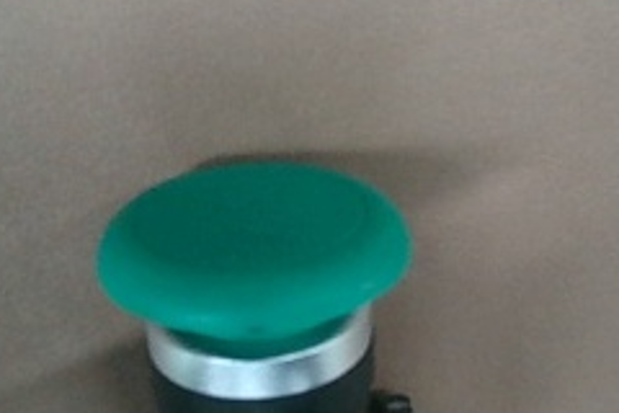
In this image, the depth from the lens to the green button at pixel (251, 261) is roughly 0.12 meters.
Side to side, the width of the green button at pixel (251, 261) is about 0.04 meters.
